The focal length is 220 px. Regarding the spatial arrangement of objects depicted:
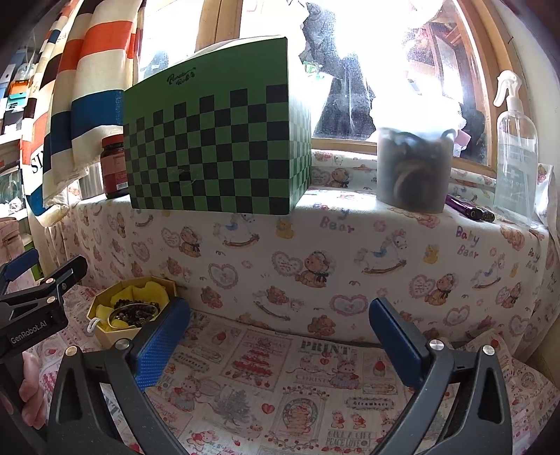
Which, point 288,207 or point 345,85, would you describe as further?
point 345,85

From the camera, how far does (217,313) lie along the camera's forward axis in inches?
9.73

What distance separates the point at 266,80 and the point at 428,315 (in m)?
0.253

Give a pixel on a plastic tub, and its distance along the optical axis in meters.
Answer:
[415, 168], 0.155 meters

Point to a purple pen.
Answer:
(469, 208)

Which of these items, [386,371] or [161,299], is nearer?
[386,371]

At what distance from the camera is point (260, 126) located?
130 mm

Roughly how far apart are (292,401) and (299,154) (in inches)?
8.16

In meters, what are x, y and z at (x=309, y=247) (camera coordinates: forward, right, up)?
(0.180, 0.025, -0.010)

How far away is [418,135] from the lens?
14.1cm

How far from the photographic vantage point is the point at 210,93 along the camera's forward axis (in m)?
0.126

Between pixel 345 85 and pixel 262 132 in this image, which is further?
pixel 345 85

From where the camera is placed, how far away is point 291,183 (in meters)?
0.148

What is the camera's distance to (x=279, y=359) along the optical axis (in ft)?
0.622

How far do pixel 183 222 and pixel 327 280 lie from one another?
152mm

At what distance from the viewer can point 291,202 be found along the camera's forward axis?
6.10 inches

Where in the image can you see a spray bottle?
(516, 151)

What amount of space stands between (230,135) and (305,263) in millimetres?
121

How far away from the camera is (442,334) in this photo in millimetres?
175

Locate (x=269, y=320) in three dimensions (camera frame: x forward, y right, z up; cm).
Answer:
(22.8, -1.2, -9.4)
